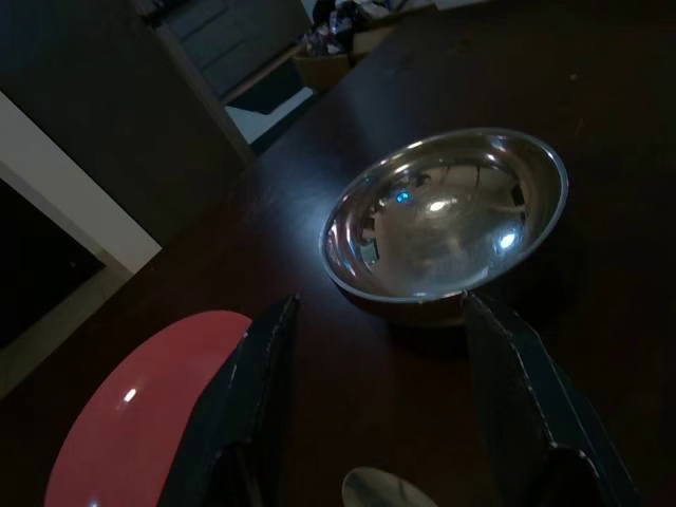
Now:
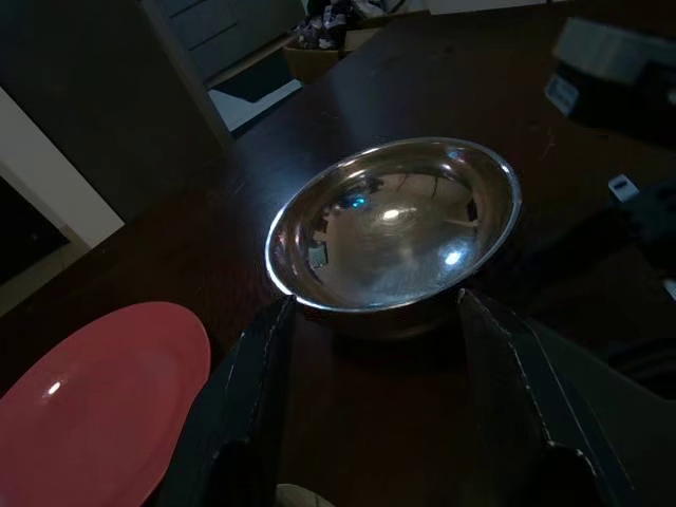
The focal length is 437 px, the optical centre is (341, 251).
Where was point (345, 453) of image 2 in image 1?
[415, 434]
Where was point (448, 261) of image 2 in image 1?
[497, 247]
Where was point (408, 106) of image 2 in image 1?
[430, 101]
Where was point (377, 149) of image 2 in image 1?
[415, 145]
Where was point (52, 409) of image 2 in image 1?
[128, 415]
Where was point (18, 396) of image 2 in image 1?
[96, 408]
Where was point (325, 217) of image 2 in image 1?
[372, 215]
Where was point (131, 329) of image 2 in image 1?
[191, 338]
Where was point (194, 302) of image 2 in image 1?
[248, 308]
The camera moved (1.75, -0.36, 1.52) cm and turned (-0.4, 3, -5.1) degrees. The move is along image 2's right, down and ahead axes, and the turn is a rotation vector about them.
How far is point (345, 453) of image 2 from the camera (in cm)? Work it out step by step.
Match in image 1: (415, 434)
Lens distortion: small
Without the rotation = (415, 434) rotated by (0.4, -3, 5.1) degrees = (375, 434)
Parallax in x = 375 - 345 = 30 px
Pixels from centre = 375 - 341 = 34 px
Depth = (focal length * move right - pixels from centre * move ahead) / parallax = (437 * 1.75 - 34 * 1.52) / 30 = (764.75 - 51.68) / 30 = 713.07 / 30 = 23.8 cm
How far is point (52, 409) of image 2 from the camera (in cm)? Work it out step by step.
Match in image 1: (128, 415)
Lens distortion: small
Without the rotation = (128, 415) rotated by (0.4, -3, 5.1) degrees = (85, 395)
Parallax in x = 85 - 52 = 33 px
Pixels from centre = 85 - 341 = -256 px
Depth = (focal length * move right - pixels from centre * move ahead) / parallax = (437 * 1.75 - (-256) * 1.52) / 33 = (764.75 - (-389.12)) / 33 = 1153.87 / 33 = 35.0 cm
